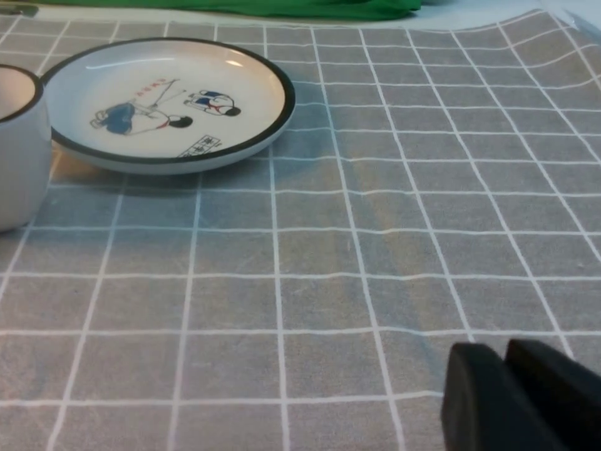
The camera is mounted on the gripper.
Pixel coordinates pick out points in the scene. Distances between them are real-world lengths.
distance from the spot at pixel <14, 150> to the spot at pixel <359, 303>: 19.6 centimetres
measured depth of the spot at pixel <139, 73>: 47.0 centimetres
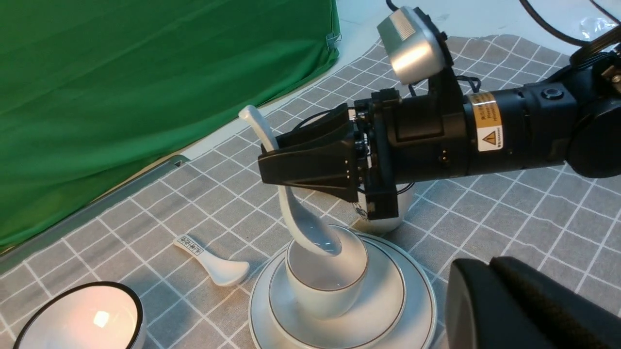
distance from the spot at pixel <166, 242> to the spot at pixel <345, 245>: 25.3 centimetres
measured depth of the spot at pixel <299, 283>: 36.9 centimetres
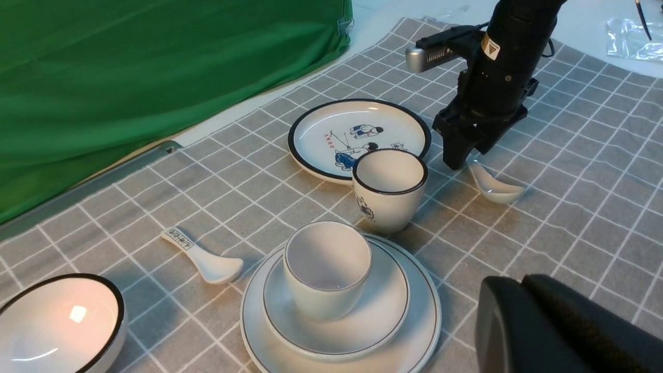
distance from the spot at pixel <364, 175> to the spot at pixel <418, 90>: 31.8 centimetres
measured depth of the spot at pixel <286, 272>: 37.5 centimetres
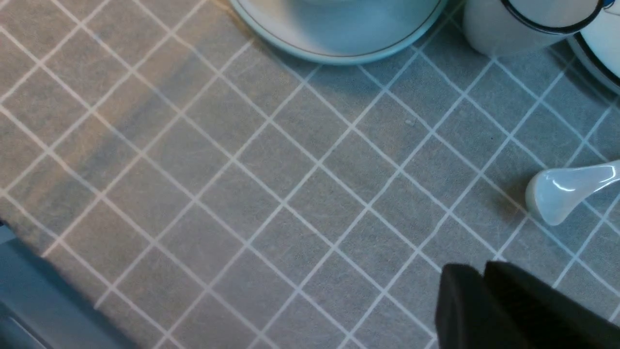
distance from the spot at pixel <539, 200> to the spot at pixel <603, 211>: 7.5 centimetres
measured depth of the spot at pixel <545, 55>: 35.3 centimetres
